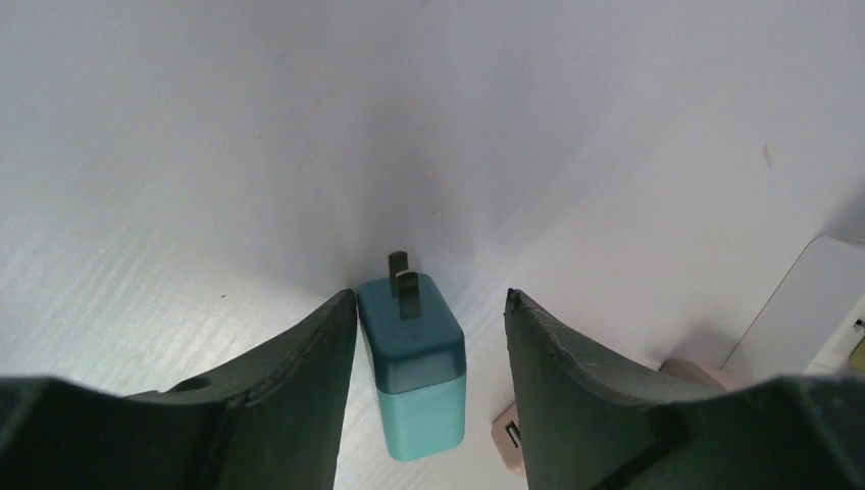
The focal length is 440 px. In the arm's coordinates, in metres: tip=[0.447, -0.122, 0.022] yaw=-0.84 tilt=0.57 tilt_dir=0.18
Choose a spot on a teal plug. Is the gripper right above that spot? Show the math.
Teal plug: pixel (412, 332)
Where the gripper would land: (430, 298)
Error right in the image ~ -0.011 m
Error up in the image ~ 0.001 m
Image right, in the arm's axes = (cos(yaw), sin(yaw)) = (cos(-0.84), sin(-0.84)) = (0.667, -0.745)
Image up, in the arm's axes = (-sin(yaw), cos(yaw)) = (0.745, 0.667)
Move = error right * image right + error up * image up = -0.011 * (0.667, -0.745) + 0.001 * (0.745, 0.667) = (-0.007, 0.009) m
Goal = tip + move = (0.447, -0.122) + (-0.007, 0.009) = (0.440, -0.113) m
Length of the move = sqrt((-0.007)**2 + 0.009**2) = 0.011 m
Lined up (within 0.02 m)? 0.011 < 0.02, so yes
